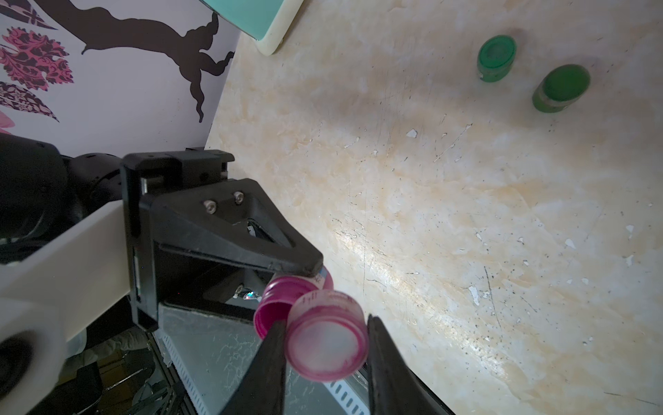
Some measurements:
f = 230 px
<question>Do you know how wide the lid located at (325, 329) is? Roughly is fine. Say it as you would aloud.</question>
<answer>Three centimetres.</answer>
<question>which of the magenta paint jar located at (286, 287) and the green jar located at (563, 87) does the camera see from farther away</question>
<answer>The green jar.</answer>
<question>The lid located at (325, 329) is how far from the camera? Roughly is fine. Say it as you would aloud.</question>
<answer>Eight centimetres.</answer>
